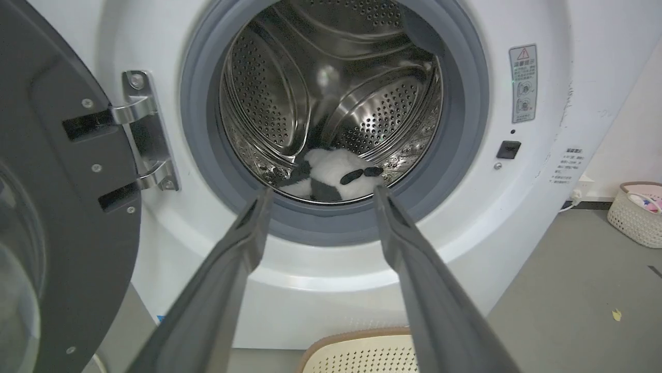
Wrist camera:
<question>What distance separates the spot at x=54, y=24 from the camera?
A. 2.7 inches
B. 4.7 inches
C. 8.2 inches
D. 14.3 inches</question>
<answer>C.</answer>
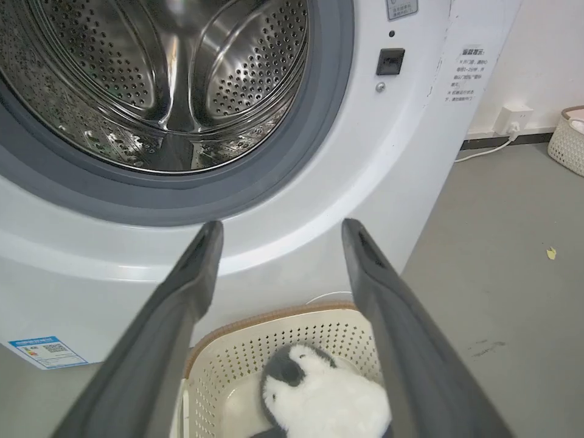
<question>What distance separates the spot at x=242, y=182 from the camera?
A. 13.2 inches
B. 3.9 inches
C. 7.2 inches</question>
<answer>A.</answer>
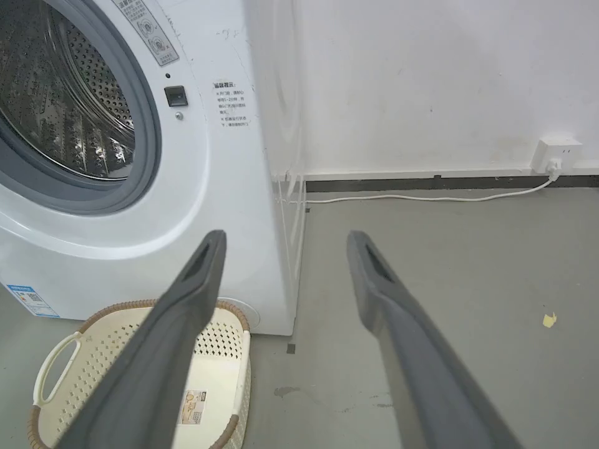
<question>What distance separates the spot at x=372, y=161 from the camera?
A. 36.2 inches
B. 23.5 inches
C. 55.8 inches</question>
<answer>A.</answer>
